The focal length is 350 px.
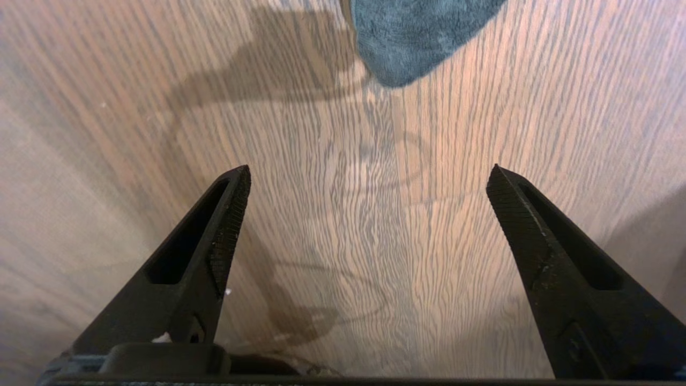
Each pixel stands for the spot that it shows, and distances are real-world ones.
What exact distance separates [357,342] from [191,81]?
43.8cm

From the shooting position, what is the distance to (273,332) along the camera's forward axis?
49.2 cm

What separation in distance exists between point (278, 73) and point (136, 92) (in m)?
0.107

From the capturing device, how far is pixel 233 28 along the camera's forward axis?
0.235m

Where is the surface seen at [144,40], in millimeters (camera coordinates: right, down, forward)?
(-133, -103, 234)

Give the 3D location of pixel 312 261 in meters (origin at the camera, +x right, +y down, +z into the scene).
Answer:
(-0.032, 0.080, 0.398)

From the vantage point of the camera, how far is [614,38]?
26.7 centimetres

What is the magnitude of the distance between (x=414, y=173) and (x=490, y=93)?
0.095 m

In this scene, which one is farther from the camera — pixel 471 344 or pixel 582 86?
pixel 471 344

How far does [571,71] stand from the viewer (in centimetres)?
28.0

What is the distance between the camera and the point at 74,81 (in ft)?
0.813

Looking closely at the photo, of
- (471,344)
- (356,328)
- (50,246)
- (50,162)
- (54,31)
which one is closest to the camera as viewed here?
(54,31)

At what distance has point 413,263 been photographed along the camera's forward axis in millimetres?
418

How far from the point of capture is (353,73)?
0.261 metres

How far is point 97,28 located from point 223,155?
0.393 ft

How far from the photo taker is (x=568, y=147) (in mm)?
331

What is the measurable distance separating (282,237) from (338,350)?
27.2cm

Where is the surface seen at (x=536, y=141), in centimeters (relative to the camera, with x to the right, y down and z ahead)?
(18.5, -4.7, 32.2)

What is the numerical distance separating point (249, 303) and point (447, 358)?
14.83 inches

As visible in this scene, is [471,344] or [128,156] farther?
[471,344]

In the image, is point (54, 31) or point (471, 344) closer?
point (54, 31)

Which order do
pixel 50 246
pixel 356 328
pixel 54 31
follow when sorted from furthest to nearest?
pixel 356 328, pixel 50 246, pixel 54 31

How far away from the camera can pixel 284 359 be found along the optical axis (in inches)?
21.58
